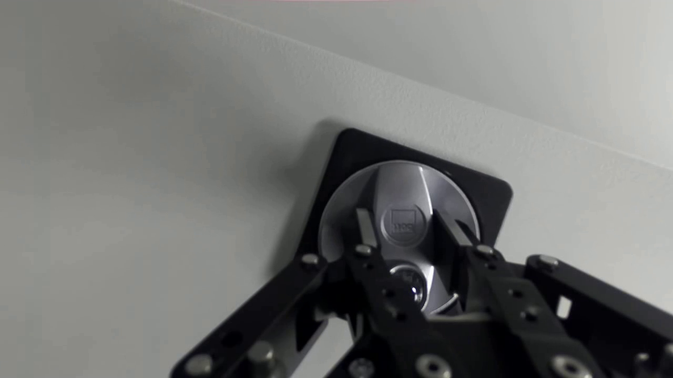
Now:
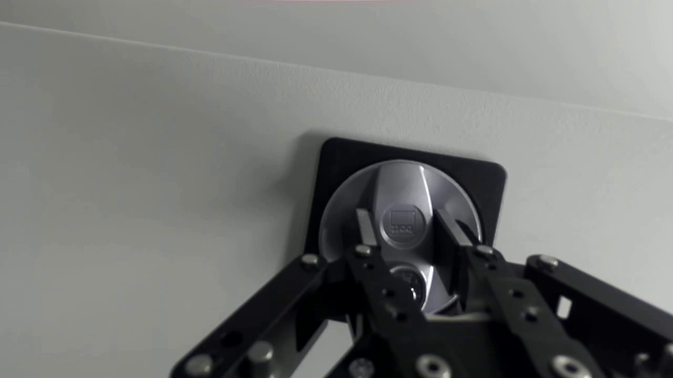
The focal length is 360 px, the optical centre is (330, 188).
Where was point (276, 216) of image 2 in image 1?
[280, 201]
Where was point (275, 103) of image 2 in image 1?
[297, 85]
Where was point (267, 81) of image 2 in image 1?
[293, 62]
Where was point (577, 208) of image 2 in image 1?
[575, 237]
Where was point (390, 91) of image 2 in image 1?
[414, 93]
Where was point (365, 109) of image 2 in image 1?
[386, 107]
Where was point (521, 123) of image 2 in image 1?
[535, 146]
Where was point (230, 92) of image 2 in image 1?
[253, 67]
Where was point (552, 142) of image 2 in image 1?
[561, 169]
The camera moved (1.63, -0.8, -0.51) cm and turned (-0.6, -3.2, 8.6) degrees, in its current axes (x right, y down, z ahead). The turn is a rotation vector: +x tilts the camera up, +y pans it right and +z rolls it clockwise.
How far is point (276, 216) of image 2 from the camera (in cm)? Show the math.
In image 1: (280, 201)
Lens distortion: small
Without the rotation = (280, 201) rotated by (0.6, 3.2, -8.6) degrees = (303, 203)
Disparity in x = 303 − 276 = 27 px
Pixels from centre = 303 − 330 = -27 px
Depth = (focal length × move right − pixels from centre × move ahead) ÷ disparity = (360 × 1.63 − (-27) × (-0.51)) ÷ 27 = (586.8 − 13.77) ÷ 27 = 573.03 ÷ 27 = 21.2 cm
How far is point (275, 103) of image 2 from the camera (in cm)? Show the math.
In image 1: (297, 85)
Lens distortion: small
Without the rotation = (297, 85) rotated by (0.6, 3.2, -8.6) degrees = (302, 86)
Disparity in x = 302 − 275 = 27 px
Pixels from centre = 302 − 330 = -28 px
Depth = (focal length × move right − pixels from centre × move ahead) ÷ disparity = (360 × 1.63 − (-28) × (-0.51)) ÷ 27 = (586.8 − 14.28) ÷ 27 = 572.52 ÷ 27 = 21.2 cm
